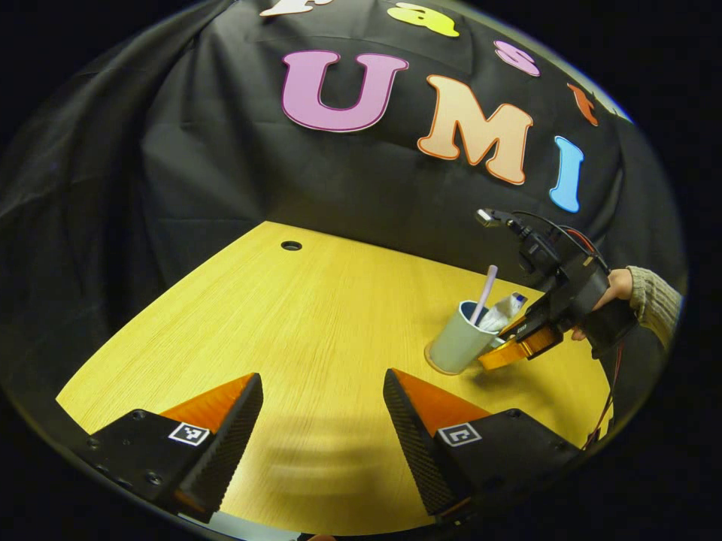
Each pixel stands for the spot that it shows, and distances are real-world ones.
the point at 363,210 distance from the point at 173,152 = 22.5 inches
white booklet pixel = white booklet not found
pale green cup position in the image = 456,342
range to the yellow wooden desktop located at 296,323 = 13.4 inches
